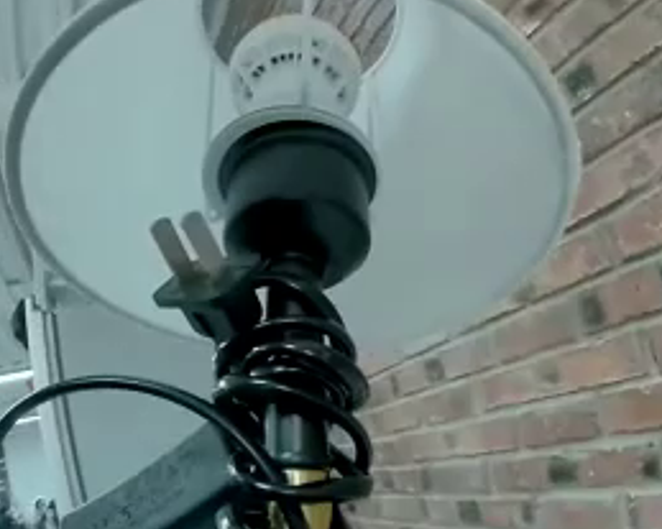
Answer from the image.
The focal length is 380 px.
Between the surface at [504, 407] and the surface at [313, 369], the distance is 19 inches.
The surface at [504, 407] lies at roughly 19 inches from the camera.
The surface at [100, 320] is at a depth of 31 inches.
